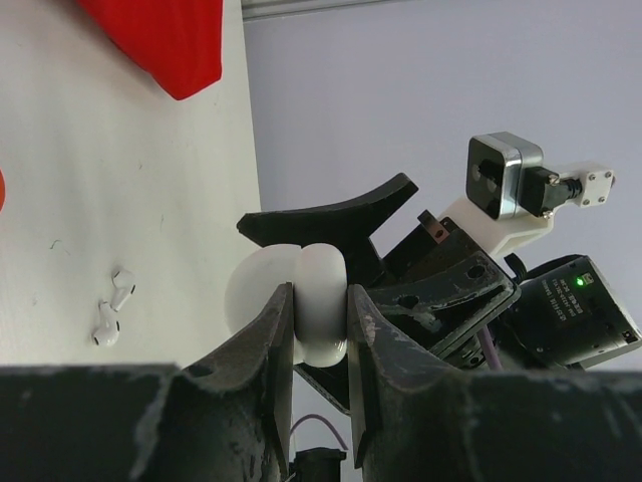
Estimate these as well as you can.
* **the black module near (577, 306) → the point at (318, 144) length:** 24.7 in.
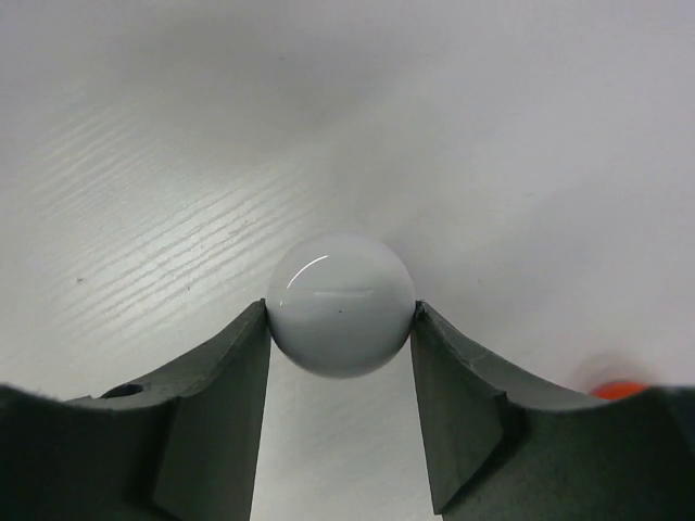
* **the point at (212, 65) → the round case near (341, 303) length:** 5.0 in.
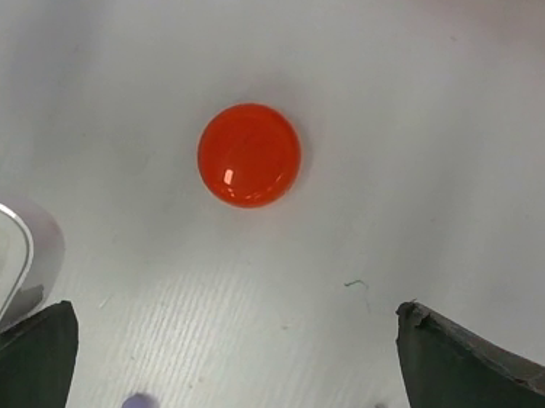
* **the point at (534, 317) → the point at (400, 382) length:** 2.6 in.
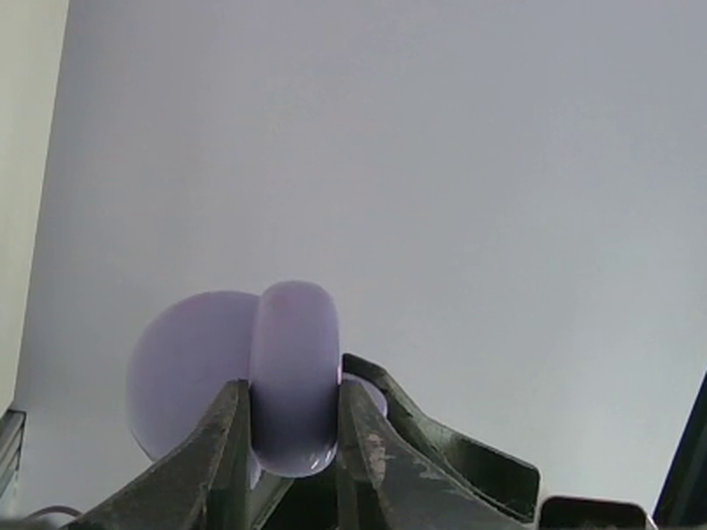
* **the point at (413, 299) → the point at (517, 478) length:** 24.6 in.
